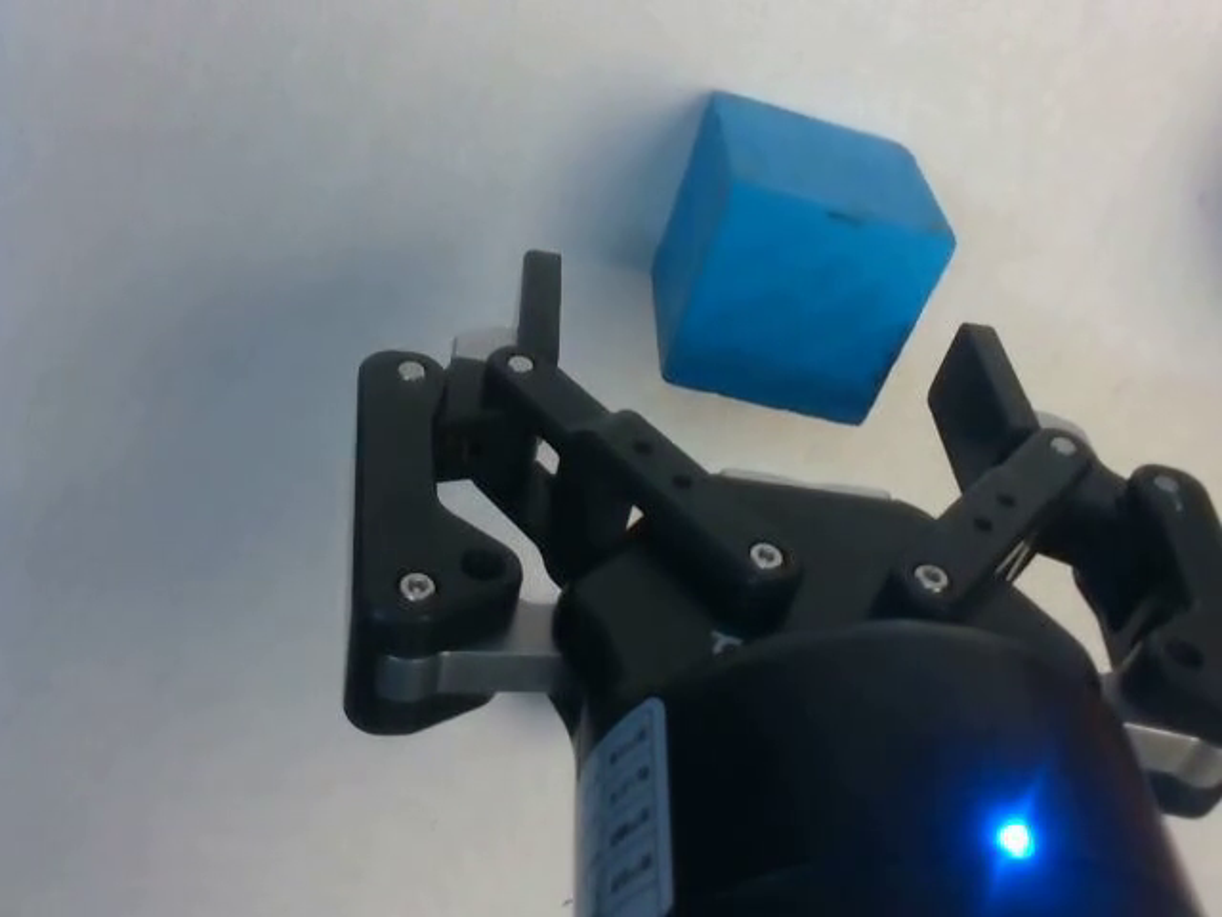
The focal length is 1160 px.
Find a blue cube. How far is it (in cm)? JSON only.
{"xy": [808, 243], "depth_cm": 23.1}
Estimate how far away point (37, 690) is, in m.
0.389
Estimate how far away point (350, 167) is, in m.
0.277
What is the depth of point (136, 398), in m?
0.317
